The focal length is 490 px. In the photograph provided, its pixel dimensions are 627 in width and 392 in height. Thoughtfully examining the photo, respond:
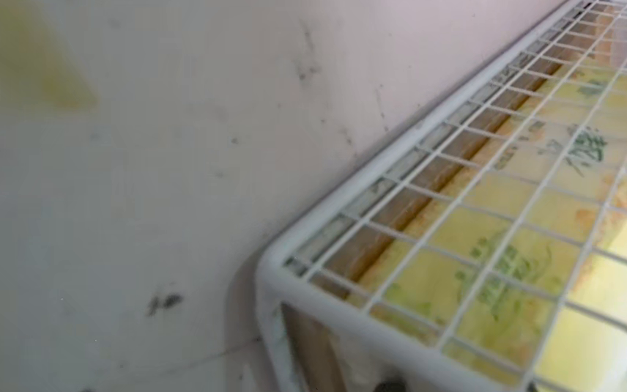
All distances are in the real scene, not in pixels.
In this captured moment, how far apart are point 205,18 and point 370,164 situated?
0.148 ft

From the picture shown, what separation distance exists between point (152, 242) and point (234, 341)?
0.03 metres

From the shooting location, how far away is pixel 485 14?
0.13 metres

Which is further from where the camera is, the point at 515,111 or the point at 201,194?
the point at 515,111

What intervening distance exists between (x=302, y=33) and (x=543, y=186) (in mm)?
62

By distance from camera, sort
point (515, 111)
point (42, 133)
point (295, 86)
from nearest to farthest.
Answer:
point (42, 133) → point (295, 86) → point (515, 111)

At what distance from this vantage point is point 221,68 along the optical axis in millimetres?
81

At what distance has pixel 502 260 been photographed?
9.4 centimetres

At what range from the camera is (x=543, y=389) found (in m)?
0.08

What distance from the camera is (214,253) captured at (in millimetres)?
90

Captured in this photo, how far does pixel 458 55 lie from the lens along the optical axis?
128 mm

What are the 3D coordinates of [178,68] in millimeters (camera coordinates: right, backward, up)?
(-18, -76, 17)

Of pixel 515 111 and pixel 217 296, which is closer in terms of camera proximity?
pixel 217 296

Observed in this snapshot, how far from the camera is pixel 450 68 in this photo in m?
0.13

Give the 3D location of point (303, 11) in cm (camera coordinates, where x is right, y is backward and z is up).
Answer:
(-0.1, -8.8, 3.1)

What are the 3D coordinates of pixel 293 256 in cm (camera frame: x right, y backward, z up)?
(-0.2, -9.3, -1.0)

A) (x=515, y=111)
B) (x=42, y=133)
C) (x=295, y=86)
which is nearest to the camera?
(x=42, y=133)

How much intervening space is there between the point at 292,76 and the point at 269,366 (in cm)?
5.3

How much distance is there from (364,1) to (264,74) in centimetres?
2.8

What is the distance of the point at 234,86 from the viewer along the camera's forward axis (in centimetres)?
8.3

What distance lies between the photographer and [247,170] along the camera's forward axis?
89 millimetres

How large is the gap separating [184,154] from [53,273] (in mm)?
20
